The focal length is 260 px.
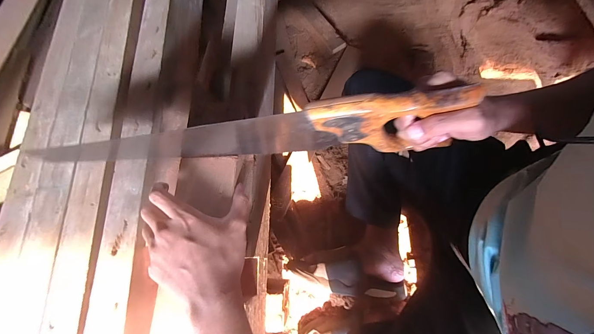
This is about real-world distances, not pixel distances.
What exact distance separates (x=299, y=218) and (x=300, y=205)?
39 mm

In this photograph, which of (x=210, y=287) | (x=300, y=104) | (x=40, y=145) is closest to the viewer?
(x=210, y=287)

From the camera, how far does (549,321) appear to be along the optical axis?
212mm

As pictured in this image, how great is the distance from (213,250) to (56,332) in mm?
250

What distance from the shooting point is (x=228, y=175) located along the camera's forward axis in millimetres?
355

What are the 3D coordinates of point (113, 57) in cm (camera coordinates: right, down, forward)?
(-33.5, -20.0, 48.8)

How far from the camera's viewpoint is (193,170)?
1.183ft

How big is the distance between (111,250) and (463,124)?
465mm

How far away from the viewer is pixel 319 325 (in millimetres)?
645

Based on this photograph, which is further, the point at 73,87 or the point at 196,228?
the point at 73,87

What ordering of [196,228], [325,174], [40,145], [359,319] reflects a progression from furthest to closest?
[325,174] > [359,319] > [40,145] > [196,228]

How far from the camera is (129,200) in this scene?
0.393 meters

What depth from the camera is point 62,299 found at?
35.5 centimetres

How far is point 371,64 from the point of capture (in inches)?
35.26

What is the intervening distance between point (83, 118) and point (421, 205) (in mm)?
650

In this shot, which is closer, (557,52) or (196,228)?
(196,228)

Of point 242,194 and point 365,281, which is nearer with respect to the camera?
point 242,194

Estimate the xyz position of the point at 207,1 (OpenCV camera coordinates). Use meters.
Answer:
(-0.330, -0.610, 0.980)

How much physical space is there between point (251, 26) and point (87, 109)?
0.320 meters

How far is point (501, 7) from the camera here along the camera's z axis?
902mm

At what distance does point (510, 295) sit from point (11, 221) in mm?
656

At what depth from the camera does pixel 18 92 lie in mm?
815

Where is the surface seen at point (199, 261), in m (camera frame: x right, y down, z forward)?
(-0.103, 0.100, 0.282)
